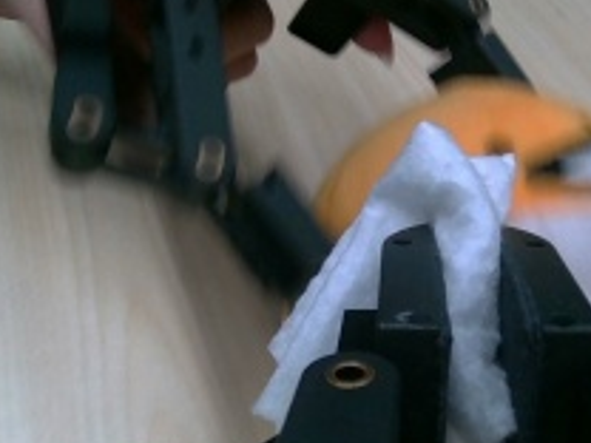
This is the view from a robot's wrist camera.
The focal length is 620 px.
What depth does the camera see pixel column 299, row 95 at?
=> Pixel column 299, row 95 is at a depth of 11.3 in.
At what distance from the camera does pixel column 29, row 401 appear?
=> The camera sees pixel column 29, row 401 at a depth of 7.4 in.
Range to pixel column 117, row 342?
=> In camera coordinates, pixel column 117, row 342 has a depth of 8.0 in.
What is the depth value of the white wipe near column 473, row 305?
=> Relative to the camera, the white wipe near column 473, row 305 sits at a depth of 3.4 in.
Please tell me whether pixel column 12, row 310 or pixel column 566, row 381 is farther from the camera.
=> Between pixel column 12, row 310 and pixel column 566, row 381, the one lying at greater depth is pixel column 12, row 310.
